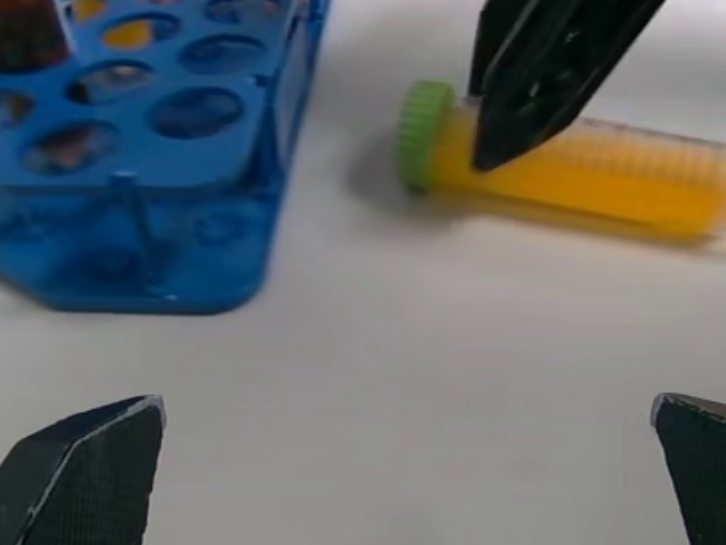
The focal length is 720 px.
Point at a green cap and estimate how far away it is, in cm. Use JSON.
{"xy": [427, 103], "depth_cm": 22.9}
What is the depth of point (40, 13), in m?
0.22
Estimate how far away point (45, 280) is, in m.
0.22
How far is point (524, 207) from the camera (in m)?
0.24
